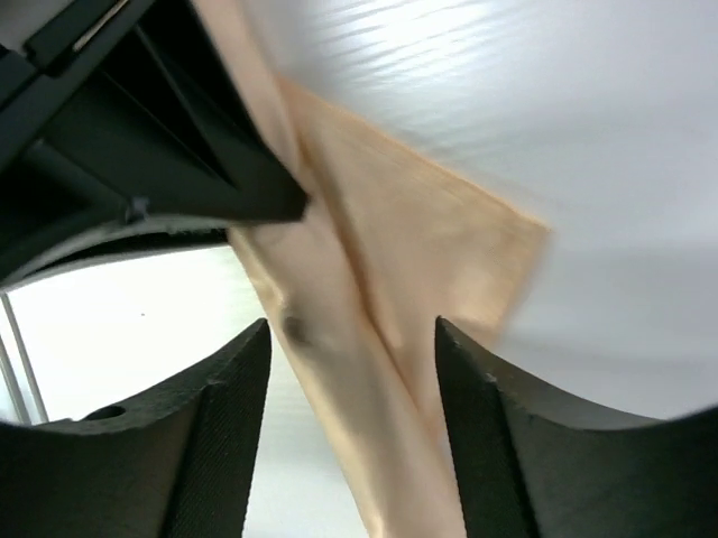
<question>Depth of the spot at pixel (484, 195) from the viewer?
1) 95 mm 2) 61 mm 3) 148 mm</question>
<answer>3)</answer>
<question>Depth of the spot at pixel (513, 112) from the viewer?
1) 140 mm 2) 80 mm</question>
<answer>1)</answer>
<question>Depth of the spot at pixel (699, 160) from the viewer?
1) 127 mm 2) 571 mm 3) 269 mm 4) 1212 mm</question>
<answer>1)</answer>
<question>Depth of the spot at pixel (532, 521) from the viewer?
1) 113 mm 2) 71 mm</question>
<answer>2)</answer>
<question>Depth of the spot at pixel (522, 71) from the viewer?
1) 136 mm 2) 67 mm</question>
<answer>1)</answer>
